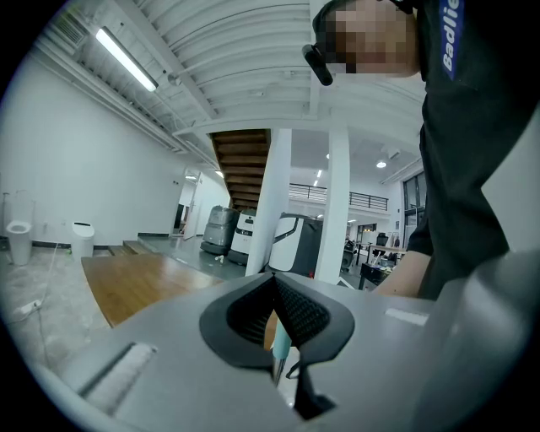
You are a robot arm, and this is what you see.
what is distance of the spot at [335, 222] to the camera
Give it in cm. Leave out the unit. 121.6
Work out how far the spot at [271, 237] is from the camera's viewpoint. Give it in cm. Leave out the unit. 226.8
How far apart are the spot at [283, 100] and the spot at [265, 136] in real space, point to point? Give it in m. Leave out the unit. 0.697
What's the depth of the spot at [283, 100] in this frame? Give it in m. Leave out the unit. 1.496
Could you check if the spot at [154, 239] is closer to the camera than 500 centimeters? Yes
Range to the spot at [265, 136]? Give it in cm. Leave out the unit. 207.2
